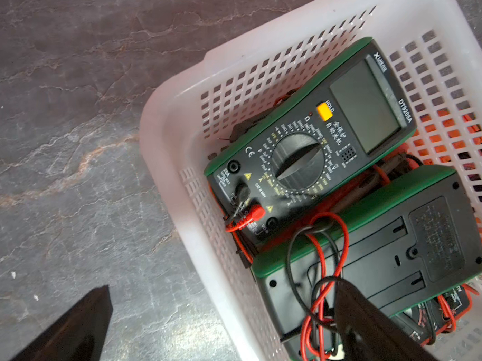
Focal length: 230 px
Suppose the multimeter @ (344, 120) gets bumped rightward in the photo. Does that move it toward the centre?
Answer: no
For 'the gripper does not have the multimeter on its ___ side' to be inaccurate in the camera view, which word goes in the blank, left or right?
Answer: right
